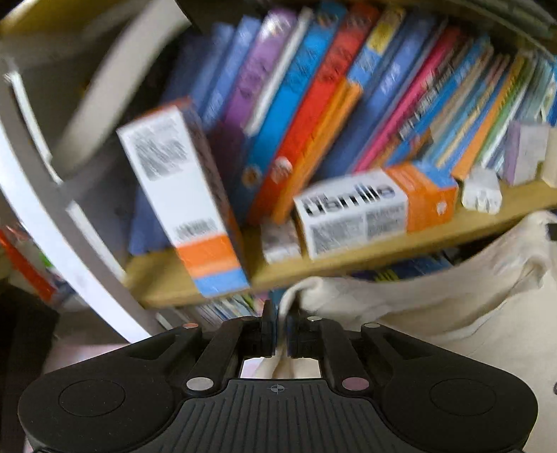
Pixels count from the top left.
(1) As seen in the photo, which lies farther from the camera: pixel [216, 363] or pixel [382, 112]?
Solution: Pixel [382, 112].
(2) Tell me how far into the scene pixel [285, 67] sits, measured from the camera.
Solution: 18.2 cm.
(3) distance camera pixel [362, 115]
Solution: 20.8 cm.
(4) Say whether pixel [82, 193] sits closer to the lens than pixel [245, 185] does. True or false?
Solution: True.
